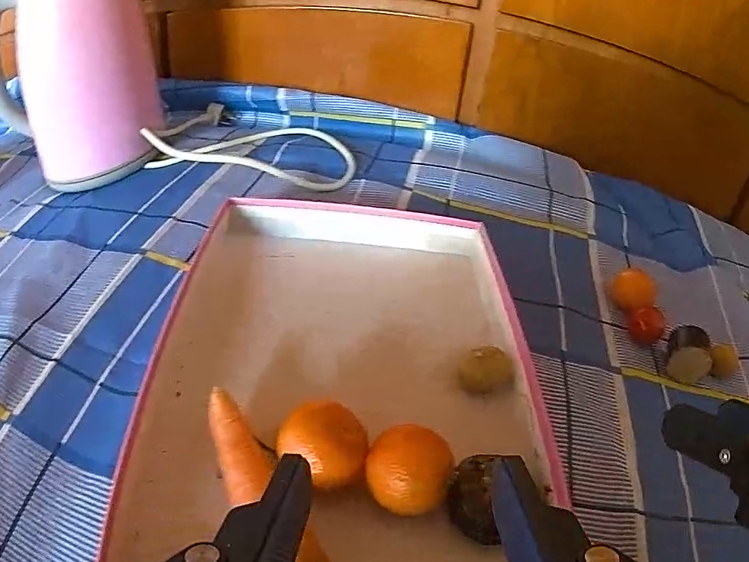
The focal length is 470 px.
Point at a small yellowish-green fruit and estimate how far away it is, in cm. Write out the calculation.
Location: (485, 369)
Edge pixels: (455, 375), (513, 367)
Apparent size = sqrt((513 - 455)**2 + (375 - 367)**2) = 59 px
Physical size ~ 3.2 cm
Distance = focal length * physical size / apparent size = 470 * 3.2 / 59 = 25.5 cm
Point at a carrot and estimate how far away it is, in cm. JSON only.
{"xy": [240, 460], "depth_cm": 18.4}
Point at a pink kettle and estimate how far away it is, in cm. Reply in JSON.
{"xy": [87, 70], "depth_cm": 29.5}
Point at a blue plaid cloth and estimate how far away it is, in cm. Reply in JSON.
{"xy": [22, 314], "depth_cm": 24.7}
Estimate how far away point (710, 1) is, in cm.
32.2
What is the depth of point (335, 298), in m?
0.294
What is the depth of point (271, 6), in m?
0.414
